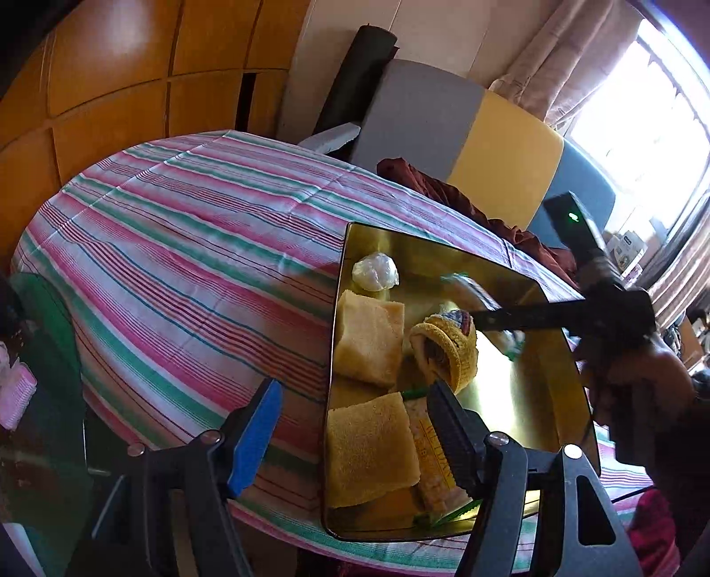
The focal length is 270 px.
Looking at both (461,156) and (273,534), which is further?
(461,156)

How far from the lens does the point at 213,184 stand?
0.36 metres

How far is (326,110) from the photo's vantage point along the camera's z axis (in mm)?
906

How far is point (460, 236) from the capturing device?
43.7 centimetres

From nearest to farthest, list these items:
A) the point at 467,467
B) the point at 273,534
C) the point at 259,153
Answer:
the point at 467,467
the point at 273,534
the point at 259,153

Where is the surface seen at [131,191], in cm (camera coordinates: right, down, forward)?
(-36.2, -19.4, 30.4)

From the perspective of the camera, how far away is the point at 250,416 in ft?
0.27

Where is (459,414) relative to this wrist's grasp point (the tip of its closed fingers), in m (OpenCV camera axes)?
(0.040, 0.004, -0.040)

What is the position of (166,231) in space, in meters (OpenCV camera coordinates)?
(-0.230, -0.097, 0.270)

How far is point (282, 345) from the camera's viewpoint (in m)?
0.22

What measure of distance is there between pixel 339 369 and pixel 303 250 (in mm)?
165

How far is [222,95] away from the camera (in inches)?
26.40

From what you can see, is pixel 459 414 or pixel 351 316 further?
pixel 351 316

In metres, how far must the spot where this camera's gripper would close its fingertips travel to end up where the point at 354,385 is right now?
0.08

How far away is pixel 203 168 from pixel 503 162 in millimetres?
966

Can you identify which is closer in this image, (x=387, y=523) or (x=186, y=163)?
(x=387, y=523)

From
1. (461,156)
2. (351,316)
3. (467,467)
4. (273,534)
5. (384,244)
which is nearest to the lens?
(467,467)

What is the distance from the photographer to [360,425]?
0.519ft

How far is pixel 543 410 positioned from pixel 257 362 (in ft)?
1.02

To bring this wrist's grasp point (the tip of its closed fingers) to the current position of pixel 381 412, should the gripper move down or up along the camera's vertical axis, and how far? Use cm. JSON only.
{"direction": "down", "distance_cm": 3.2}

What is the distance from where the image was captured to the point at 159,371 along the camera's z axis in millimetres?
173

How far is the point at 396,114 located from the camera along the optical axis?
2.656 feet

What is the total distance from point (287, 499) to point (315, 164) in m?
0.53

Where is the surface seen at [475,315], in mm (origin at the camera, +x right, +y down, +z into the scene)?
(112, 5, 232)

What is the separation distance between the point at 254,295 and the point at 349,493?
0.19m

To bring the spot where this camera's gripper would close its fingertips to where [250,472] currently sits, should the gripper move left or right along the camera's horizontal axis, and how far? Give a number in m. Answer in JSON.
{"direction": "left", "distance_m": 0.031}

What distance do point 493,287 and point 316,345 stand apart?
25.2 centimetres
